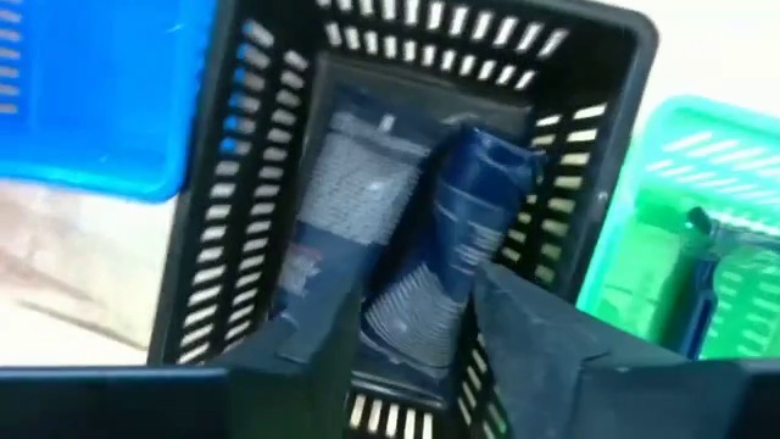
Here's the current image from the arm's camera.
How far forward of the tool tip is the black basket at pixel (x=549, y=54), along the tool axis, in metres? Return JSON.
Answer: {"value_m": 0.034}
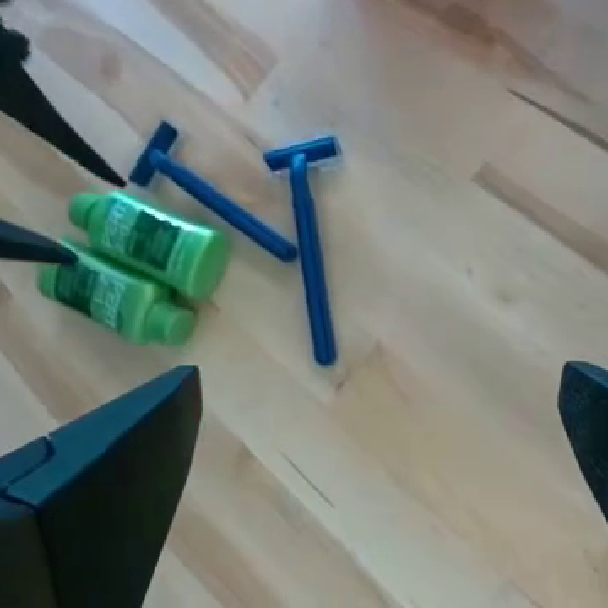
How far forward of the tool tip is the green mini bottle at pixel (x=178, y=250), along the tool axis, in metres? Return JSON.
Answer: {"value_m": 0.179}
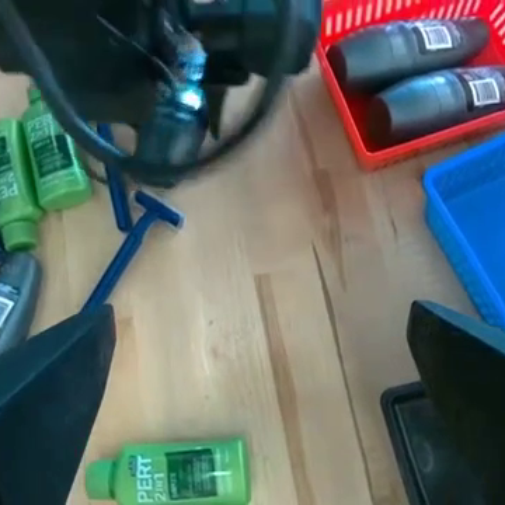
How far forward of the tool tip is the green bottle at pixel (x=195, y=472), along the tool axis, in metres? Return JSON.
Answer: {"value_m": 0.108}
